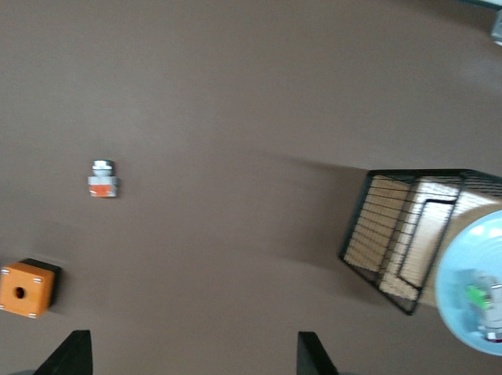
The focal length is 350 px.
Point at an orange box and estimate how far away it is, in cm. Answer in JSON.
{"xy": [28, 283], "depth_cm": 58.1}
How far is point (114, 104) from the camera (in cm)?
59.2
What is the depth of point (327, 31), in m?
0.552
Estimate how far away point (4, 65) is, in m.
0.595
